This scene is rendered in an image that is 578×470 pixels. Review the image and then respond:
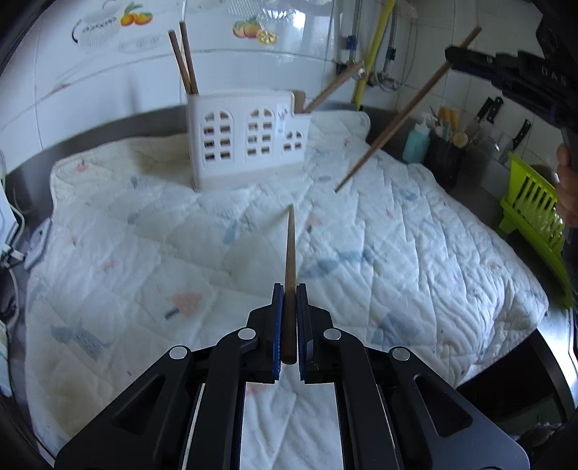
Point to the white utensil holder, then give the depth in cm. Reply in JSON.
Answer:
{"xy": [249, 141], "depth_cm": 29.3}

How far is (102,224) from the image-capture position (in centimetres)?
22.7

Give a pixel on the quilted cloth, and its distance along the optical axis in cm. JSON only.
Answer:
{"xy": [397, 235], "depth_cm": 27.6}

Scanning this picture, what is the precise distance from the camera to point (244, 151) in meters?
0.30

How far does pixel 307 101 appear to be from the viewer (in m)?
0.47

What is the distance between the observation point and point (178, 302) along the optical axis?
0.559ft

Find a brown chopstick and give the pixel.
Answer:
[290, 250]

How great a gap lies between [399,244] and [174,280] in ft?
0.85

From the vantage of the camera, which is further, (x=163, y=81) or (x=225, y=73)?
(x=225, y=73)

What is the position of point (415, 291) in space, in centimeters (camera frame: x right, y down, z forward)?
(13.4, 6.2, 20.7)

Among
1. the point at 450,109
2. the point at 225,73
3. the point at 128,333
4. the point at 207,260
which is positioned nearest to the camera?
the point at 128,333

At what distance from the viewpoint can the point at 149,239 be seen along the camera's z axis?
0.22 metres

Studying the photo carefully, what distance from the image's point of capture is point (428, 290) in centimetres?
20.9

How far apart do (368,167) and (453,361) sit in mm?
397

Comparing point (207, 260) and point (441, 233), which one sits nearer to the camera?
point (207, 260)

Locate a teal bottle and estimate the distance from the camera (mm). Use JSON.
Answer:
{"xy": [415, 143], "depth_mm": 512}

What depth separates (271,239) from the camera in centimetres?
24.6

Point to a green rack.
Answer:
[535, 213]

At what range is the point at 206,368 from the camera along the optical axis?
63 millimetres

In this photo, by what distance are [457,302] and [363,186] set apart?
25.0 cm

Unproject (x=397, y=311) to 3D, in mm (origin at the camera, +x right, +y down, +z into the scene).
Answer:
(102, 75, 187)

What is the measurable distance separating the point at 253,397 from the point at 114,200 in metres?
0.34
